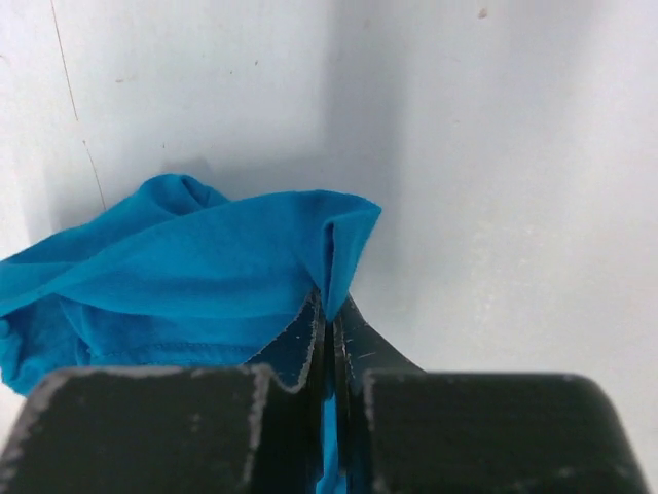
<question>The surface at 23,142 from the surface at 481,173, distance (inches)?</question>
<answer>7.8 inches</answer>
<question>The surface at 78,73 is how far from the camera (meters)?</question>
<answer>0.167 meters</answer>
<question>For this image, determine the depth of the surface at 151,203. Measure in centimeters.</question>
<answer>15.9 centimeters</answer>
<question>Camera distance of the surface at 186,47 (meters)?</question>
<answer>0.155 meters</answer>
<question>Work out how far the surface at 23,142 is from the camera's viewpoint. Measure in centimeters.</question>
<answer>18.3 centimeters</answer>
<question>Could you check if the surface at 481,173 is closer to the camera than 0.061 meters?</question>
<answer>No</answer>
